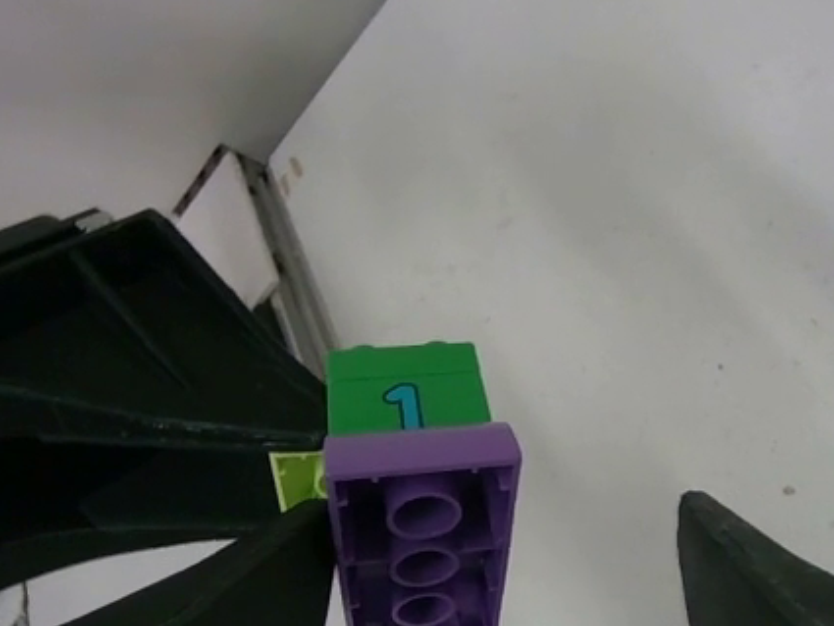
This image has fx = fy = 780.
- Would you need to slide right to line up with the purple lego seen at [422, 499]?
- No.
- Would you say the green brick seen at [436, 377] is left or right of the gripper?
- Left.
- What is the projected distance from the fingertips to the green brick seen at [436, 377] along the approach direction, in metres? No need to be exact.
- 0.02 metres.
